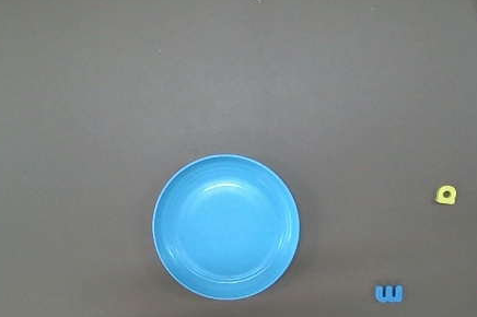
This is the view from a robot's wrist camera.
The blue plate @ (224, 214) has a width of 19.7 centimetres.
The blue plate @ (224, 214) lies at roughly 58.7 centimetres from the camera.
